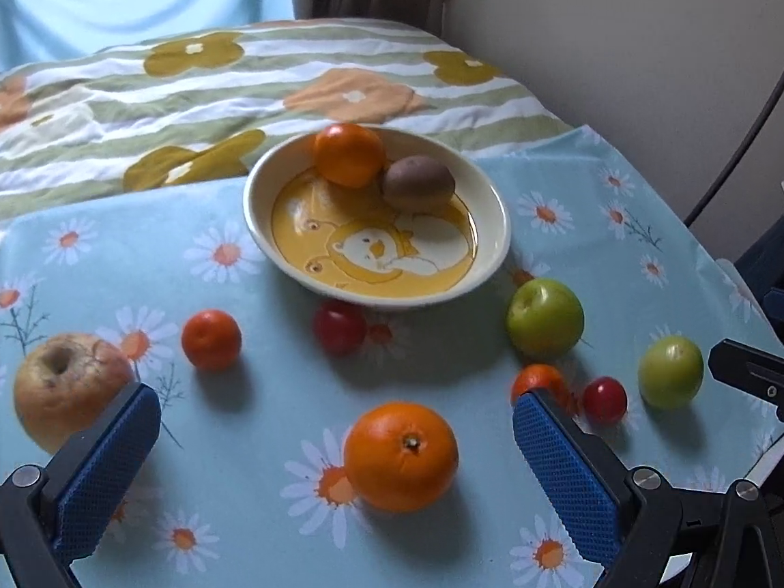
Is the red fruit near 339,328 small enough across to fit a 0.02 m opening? no
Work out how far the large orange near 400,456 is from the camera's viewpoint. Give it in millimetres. about 177 mm
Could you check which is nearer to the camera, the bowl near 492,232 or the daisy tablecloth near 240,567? the daisy tablecloth
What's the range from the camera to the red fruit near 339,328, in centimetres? about 24.4 cm
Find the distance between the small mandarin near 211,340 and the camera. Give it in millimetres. about 227 mm
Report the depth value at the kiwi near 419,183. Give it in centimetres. about 31.5 cm
